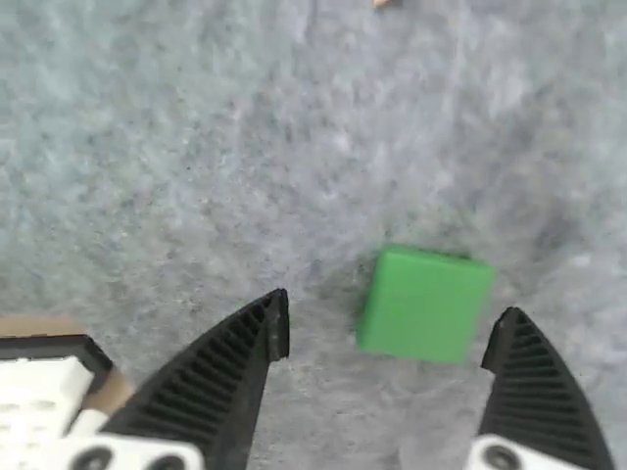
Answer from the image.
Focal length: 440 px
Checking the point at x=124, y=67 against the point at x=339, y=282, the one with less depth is the point at x=124, y=67.
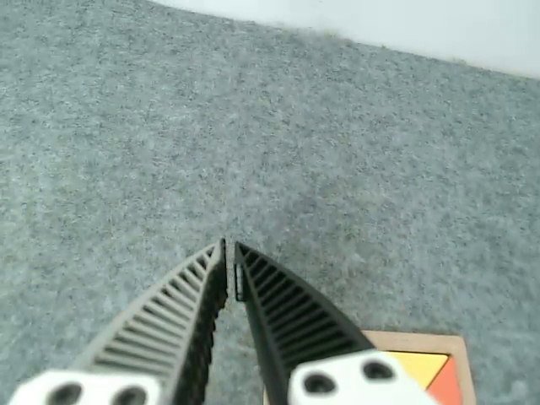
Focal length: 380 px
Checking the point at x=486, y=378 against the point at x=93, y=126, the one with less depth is the point at x=486, y=378.
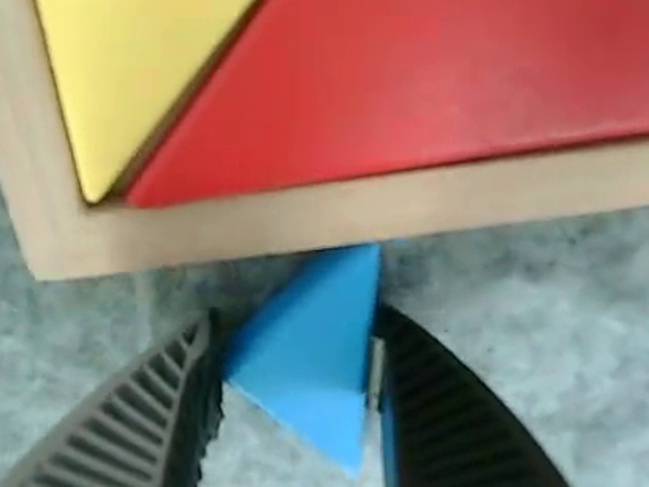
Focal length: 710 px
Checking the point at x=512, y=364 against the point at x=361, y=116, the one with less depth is the point at x=361, y=116.
